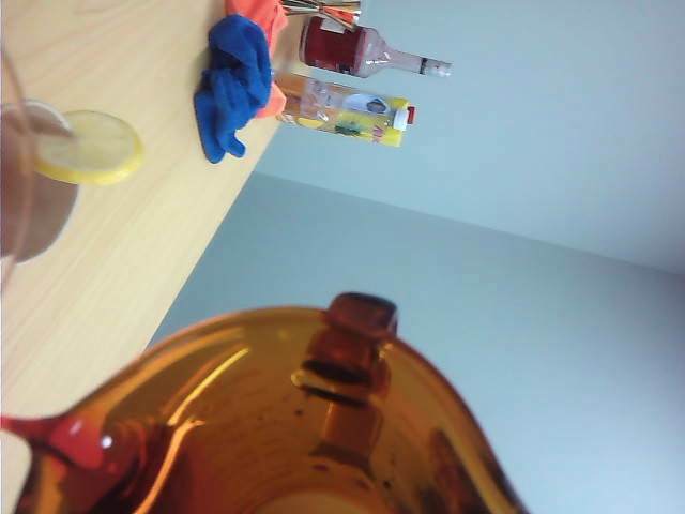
Query: Estimate depth: the surface at [396, 297].
Result: 211 centimeters
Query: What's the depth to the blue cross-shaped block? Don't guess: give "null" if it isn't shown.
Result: null
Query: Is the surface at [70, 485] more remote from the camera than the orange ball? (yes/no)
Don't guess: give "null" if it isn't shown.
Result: null
Query: At which pixel can you see any cup, and how far away, in cm? Don't guess: give "null" if it isn't shown.
Result: [322, 429], 9 centimeters
Query: Find the blue cloth and give the pixel. Don't guess: give "null" if it isn't shown.
Result: [237, 80]
Query: What is the distance between the surface at [250, 272] and the surface at [587, 286], measured point to point?
Result: 154 centimeters
